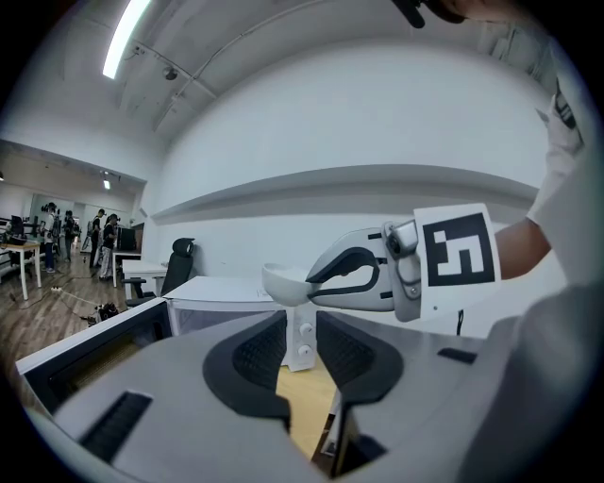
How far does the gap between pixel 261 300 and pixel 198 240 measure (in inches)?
48.76

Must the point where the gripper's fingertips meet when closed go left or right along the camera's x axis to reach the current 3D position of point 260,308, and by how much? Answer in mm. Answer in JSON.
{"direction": "left", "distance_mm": 121}

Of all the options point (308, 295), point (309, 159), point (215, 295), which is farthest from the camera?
point (309, 159)

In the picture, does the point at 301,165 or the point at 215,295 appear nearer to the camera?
the point at 215,295

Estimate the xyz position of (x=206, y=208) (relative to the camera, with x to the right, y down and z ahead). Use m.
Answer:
(-0.912, -0.311, 1.192)

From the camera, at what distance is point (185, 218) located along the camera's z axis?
4.564 feet

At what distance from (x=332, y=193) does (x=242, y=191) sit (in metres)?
0.58

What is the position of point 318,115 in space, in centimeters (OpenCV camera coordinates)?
(8.7, -66.0, 59.8)

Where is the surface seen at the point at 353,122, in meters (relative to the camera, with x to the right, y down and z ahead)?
(0.238, -0.552, 0.521)

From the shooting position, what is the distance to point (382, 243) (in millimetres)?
145

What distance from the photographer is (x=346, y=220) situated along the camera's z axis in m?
0.68

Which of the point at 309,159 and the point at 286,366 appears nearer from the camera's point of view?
the point at 286,366

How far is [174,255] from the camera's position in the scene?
1144 millimetres

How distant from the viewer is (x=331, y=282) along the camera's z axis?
685 millimetres

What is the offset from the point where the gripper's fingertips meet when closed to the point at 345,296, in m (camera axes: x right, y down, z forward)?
(0.042, 0.010, 0.042)

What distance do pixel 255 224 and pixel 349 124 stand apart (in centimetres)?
77.9

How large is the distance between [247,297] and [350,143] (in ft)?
2.30

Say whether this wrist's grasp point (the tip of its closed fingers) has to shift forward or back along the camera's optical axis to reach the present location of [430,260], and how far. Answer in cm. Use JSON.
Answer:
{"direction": "back", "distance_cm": 2.4}

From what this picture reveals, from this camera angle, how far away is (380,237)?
148mm

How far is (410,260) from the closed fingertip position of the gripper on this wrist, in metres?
0.10

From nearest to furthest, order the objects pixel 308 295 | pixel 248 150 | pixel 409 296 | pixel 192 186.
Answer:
pixel 409 296
pixel 308 295
pixel 248 150
pixel 192 186

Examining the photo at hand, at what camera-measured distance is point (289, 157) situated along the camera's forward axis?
0.65 metres

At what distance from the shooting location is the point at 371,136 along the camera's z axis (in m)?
0.49

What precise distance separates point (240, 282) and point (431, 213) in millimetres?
581

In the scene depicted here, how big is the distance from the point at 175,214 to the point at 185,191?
72.9cm

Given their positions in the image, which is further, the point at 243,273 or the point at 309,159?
the point at 243,273

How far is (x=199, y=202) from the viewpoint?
3.684 feet
